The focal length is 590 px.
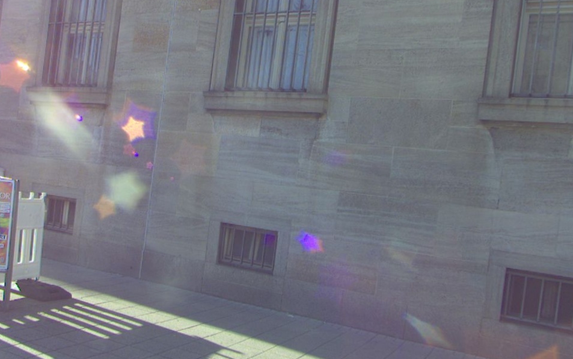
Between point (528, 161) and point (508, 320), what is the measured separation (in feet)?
5.22

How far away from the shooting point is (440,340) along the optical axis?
658 centimetres

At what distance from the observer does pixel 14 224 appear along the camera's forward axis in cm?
546

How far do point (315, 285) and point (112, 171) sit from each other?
3.45 m

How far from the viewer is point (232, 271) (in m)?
7.57

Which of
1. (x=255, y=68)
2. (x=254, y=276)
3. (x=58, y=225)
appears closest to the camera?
(x=254, y=276)

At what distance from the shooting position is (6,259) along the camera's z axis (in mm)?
5445

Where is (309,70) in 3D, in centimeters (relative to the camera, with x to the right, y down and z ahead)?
(27, -134, 778)

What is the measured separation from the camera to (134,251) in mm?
8183

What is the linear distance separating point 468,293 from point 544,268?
0.74 meters

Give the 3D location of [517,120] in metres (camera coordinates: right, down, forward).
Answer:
(2.29, -0.56, 6.44)

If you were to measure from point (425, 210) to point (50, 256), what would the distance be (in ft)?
18.3

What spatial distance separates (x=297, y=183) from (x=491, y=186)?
6.96 feet

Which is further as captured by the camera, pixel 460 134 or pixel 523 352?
pixel 460 134

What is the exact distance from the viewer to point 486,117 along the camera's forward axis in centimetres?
655

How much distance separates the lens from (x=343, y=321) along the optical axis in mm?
6988

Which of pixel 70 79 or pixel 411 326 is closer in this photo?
pixel 411 326

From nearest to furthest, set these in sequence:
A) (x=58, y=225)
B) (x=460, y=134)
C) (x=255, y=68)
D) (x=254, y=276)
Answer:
1. (x=460, y=134)
2. (x=254, y=276)
3. (x=255, y=68)
4. (x=58, y=225)

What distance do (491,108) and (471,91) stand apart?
297 millimetres

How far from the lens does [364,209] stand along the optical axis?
705cm

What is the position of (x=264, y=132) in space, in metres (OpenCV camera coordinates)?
(-0.30, -0.58, 7.57)

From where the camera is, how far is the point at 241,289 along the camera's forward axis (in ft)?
24.7

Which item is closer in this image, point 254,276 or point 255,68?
point 254,276
